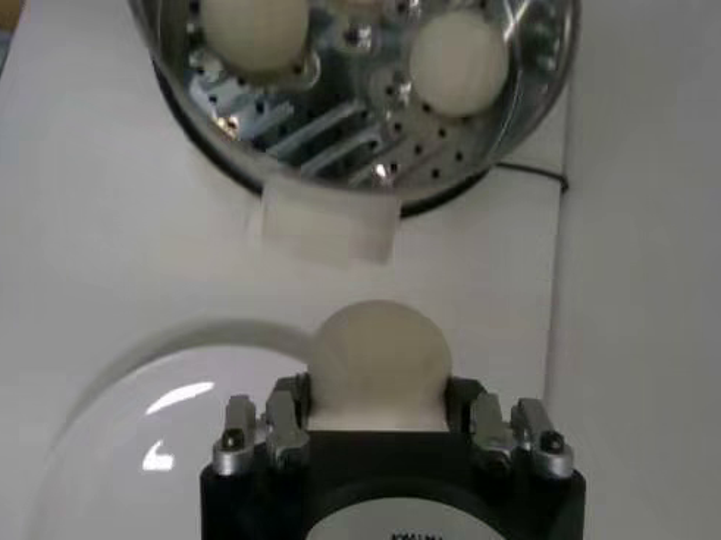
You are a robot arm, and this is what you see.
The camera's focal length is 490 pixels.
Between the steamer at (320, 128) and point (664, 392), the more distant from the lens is point (664, 392).
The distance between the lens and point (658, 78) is 24 inches.
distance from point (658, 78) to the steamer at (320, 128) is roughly 19 inches
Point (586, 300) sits 21 inches from the camera.
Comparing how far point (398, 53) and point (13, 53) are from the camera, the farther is point (13, 53).
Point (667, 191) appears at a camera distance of 23 inches.
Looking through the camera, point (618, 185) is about 22 inches away.
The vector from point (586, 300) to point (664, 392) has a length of 5 inches.
